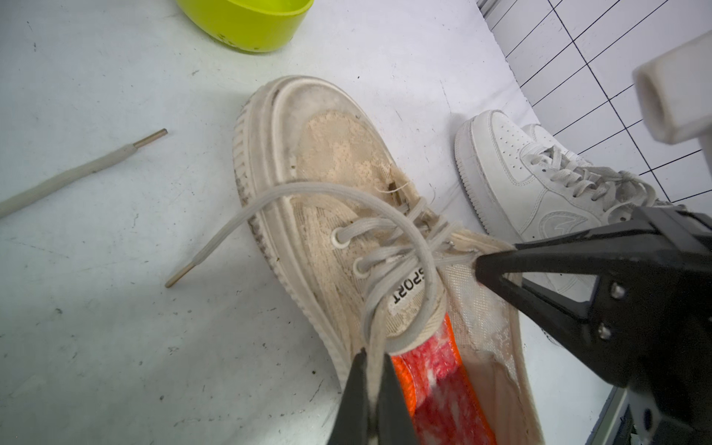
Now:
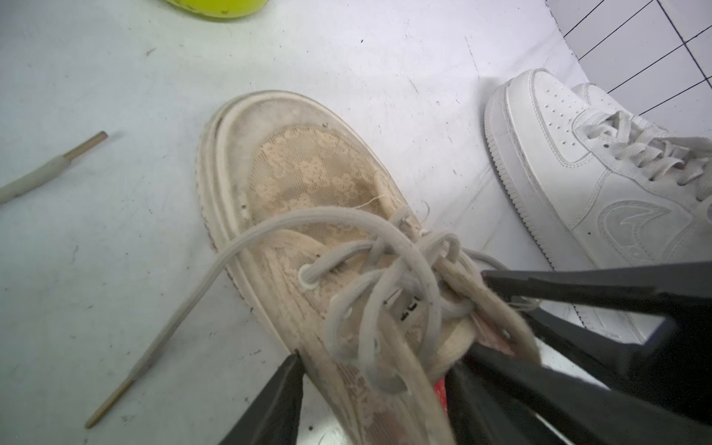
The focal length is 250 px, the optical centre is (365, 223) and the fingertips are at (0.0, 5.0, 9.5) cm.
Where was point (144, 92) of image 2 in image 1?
[190, 102]
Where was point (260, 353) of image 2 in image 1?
[275, 310]
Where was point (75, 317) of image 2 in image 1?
[134, 268]
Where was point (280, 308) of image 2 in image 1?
[310, 258]
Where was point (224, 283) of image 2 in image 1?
[248, 253]
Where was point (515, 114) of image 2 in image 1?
[478, 142]
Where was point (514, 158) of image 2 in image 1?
[477, 177]
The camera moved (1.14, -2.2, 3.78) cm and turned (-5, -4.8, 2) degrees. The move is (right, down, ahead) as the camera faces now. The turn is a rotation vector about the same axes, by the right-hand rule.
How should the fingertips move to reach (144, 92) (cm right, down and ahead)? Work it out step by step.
Same point in image 1: (190, 102)
Lens distortion: small
With the camera's turn undone = (190, 102) rotated by (5, 4.8, -2) degrees = (208, 87)
Shift in x = 208 - 144 = 64 px
Pixels from centre = 208 - 365 = -157 px
Depth = (focal length · move right - pixels from centre · move ahead) / shift = (250 · 1.14 - (-157) · 3.78) / 64 = (285 - (-593.46)) / 64 = 878.46 / 64 = 13.7 cm
Right of the camera ≈ -12.2 cm
Down from the camera ≈ -6.7 cm
From the fingertips = (right, down, depth) - fingertips = (-12.2, -6.7, 13.7) - (0.0, 5.0, 9.5) = (-12.2, -11.7, 4.2) cm
Would closing now pinch that exact spot? no
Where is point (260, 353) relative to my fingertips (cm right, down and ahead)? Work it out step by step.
Same point in image 1: (275, 310)
Lens distortion: small
With the camera's turn undone = (275, 310) rotated by (5, 4.8, -2) degrees = (303, 287)
Shift in y = 287 - 353 = -66 px
Pixels from centre = 287 - 223 = 64 px
Depth = (focal length · move down - pixels from centre · move ahead) / shift = (250 · (-2.2) - 64 · 3.78) / (-66) = (-550 - 241.92) / (-66) = -791.92 / (-66) = 12.0 cm
Right of the camera ≈ -5.1 cm
Down from the camera ≈ 5.9 cm
From the fingertips = (right, down, depth) - fingertips = (-5.1, 5.9, 12.0) - (0.0, 5.0, 9.5) = (-5.1, 0.9, 2.5) cm
Would closing now pinch that exact spot? no
